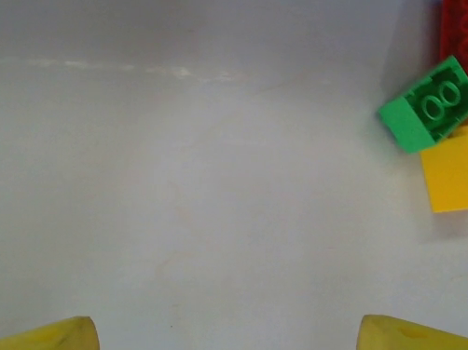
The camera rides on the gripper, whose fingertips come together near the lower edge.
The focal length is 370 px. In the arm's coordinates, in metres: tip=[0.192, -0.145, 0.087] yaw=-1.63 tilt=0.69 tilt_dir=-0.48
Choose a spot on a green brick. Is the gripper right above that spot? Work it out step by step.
Green brick: pixel (431, 101)
Where the gripper would land: (174, 304)
Gap right in the picture ≈ 0.135 m
Gap up in the picture ≈ 0.103 m
Picture right, in the arm's axes = (cos(yaw), sin(yaw)) = (cos(-1.63), sin(-1.63)) = (-0.059, -0.998)
Picture up, in the arm's axes = (-sin(yaw), cos(yaw)) = (0.998, -0.059)
Move = gap right * picture right + gap up * picture up = 0.135 * (-0.059, -0.998) + 0.103 * (0.998, -0.059) = (0.095, -0.141) m
New position = tip + move = (0.192, -0.145) + (0.095, -0.141) = (0.287, -0.286) m
Length of the move = sqrt(0.095^2 + (-0.141)^2) = 0.170 m
Lined up (within 0.02 m)? 0.170 >= 0.02, so no
